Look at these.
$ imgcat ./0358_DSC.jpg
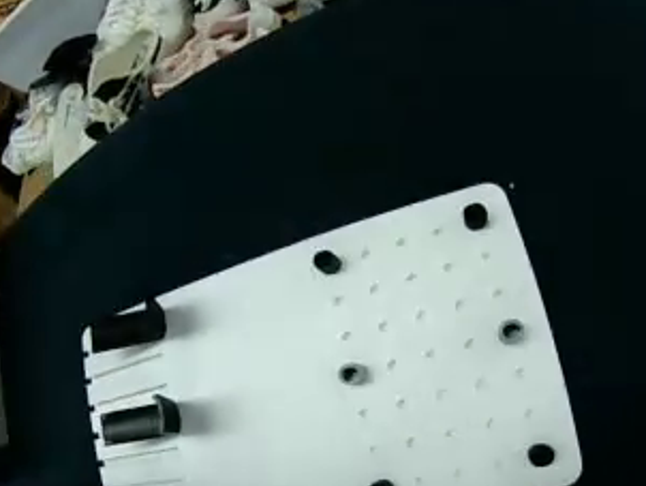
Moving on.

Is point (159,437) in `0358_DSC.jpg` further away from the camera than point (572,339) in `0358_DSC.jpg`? Yes.
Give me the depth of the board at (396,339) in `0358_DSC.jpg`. 21.8 cm.
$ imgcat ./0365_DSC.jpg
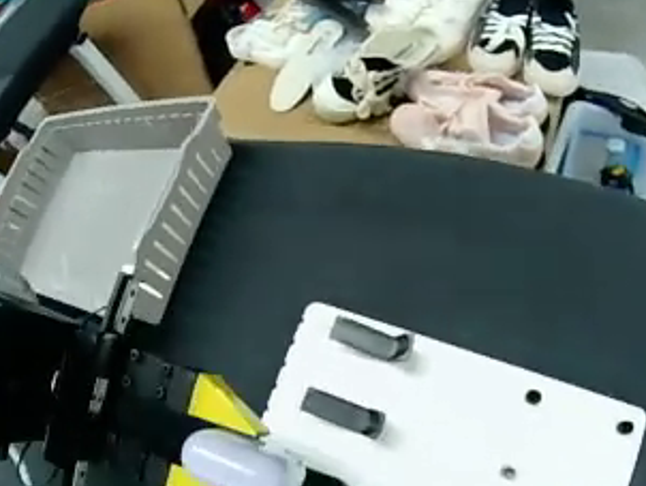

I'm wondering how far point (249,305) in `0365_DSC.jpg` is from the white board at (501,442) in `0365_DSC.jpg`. 25.2 cm.
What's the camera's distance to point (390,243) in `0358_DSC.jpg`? 23.5 cm.
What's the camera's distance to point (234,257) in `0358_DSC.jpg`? 27.7 cm.
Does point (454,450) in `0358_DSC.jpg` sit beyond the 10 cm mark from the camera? Yes.
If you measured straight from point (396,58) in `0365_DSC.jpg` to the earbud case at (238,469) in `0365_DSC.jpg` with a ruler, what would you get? 71.2 cm.
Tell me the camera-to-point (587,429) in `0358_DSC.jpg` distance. 17.7 cm.
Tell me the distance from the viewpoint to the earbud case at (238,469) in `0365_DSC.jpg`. 15.9 cm.
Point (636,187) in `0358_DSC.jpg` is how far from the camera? 20.5 cm.
